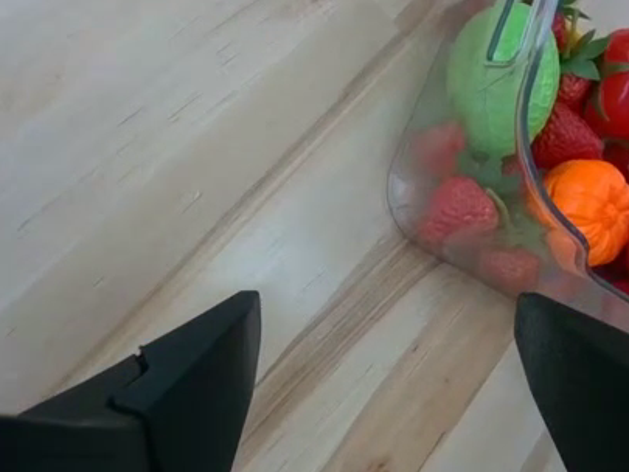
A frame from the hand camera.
Is the strawberry seen at (566, 142) beyond where the jaws end up after a 30 centimeters advance along their pointing direction? Yes or no?
No
Shift needed to aim at the strawberry seen at (566, 142), excluding any forward motion in cm?
9 to the right, 1 up
